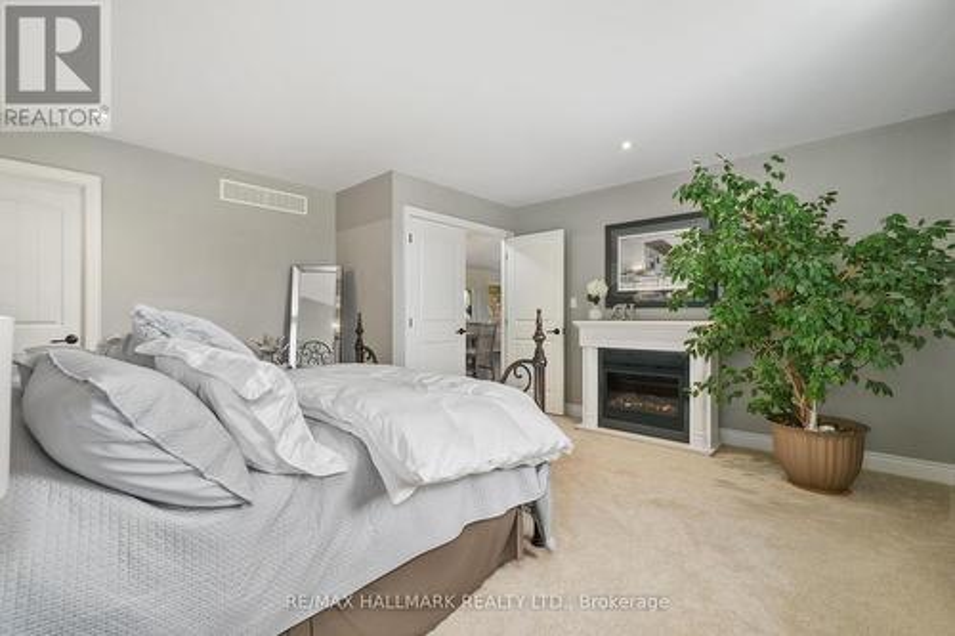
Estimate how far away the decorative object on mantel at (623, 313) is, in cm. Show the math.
Edge pixels: (609, 314), (636, 314)
Physical size: about 26.4 cm
Size in the image = 636 - 609 = 27 px
Focal length: about 410 px
Depth = focal length * physical size / size in the image = 410 * 26.4 / 27 = 400.9 cm
